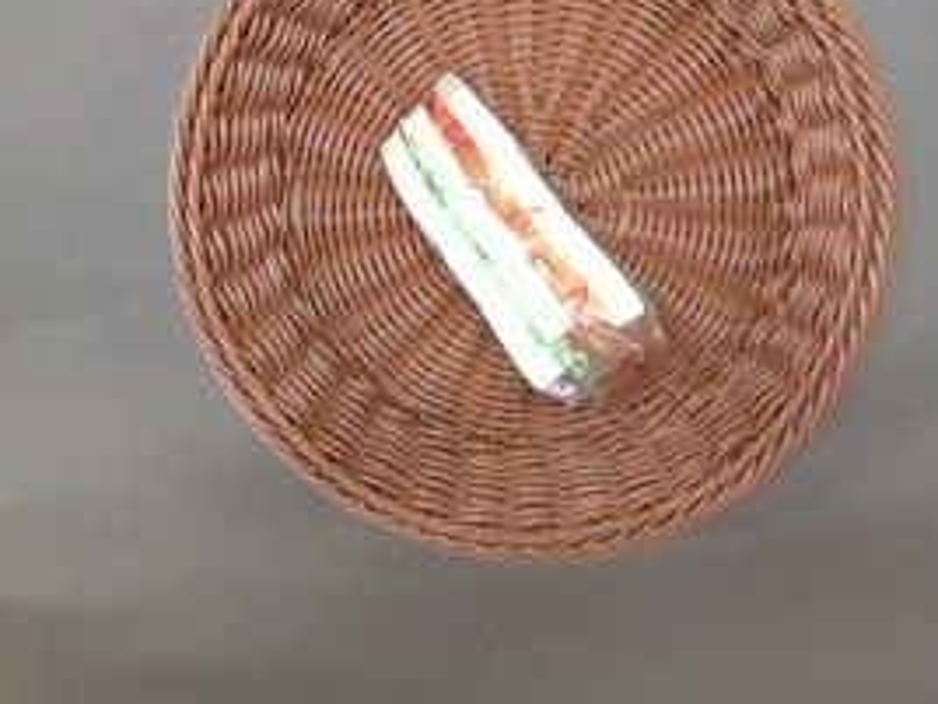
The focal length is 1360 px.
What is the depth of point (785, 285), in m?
0.580
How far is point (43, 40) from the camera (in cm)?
59.5
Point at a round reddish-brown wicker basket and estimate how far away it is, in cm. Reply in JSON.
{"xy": [292, 320], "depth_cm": 59.4}
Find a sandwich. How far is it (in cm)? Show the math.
Position in the image: (516, 236)
Edges: (464, 288), (564, 206)
Span in the image = √((564 − 464)² + (288 − 206)²) = 129 px
Real span ≈ 5.1 cm
Depth = focal length × real span ÷ span in the image = 1360 × 5.1 ÷ 129 = 53.8 cm
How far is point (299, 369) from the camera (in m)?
0.591
